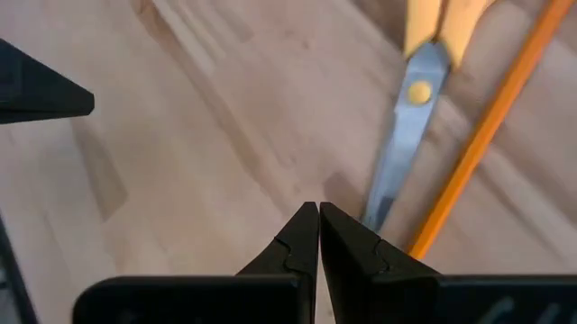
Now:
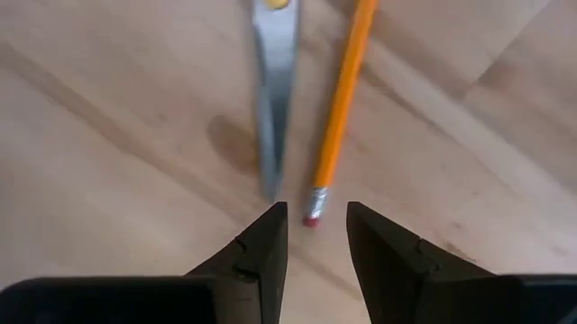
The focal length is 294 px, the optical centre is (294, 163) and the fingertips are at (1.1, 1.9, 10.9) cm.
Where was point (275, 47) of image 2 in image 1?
[405, 131]
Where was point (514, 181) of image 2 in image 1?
out of view
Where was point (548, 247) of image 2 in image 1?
out of view
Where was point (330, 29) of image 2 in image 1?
[456, 129]
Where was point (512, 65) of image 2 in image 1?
out of view
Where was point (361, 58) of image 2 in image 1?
[479, 160]
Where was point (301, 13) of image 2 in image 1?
[434, 112]
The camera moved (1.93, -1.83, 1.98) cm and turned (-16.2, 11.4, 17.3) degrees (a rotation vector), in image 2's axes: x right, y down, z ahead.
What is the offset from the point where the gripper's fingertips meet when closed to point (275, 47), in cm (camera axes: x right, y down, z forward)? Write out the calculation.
Same point in image 1: (405, 131)
Lens distortion: small
Without the rotation = (405, 131) rotated by (16.2, -11.4, -17.3) degrees = (322, 22)
Disparity in x = 322 - 275 = 47 px
Pixels from centre = 322 - 294 = 28 px
Depth = (focal length * move right - pixels from centre * move ahead) / disparity = (294 * 1.93 - 28 * 1.98) / 47 = (567.42 - 55.44) / 47 = 511.98 / 47 = 10.9 cm
Right of the camera = (x - centre x) * depth / focal length = (275 - 294) * 10.9 / 294 = -0.7 cm
Down from the camera = (y - centre y) * depth / focal length = (47 - 163) * 10.9 / 294 = -4.3 cm
From the fingertips = (right, down, depth) - fingertips = (-0.7, -4.3, 10.9) - (1.1, 1.9, 10.9) = (-1.8, -6.2, 0.0) cm
Is that point where the fingertips would close? no
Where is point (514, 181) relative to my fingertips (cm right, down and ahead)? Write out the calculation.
Same point in image 1: out of view, so can't triangulate
Depth by eye ~ 11.2 cm
Right of the camera = (x - centre x) * depth / focal length = (514 - 294) * 11.2 / 294 = 8.4 cm
Down from the camera = (y - centre y) * depth / focal length = (181 - 163) * 11.2 / 294 = 0.7 cm
From the fingertips = (right, down, depth) - fingertips = (8.4, 0.7, 11.2) - (1.1, 1.9, 10.9) = (7.3, -1.2, 0.3) cm
Is that point where the fingertips would close? no
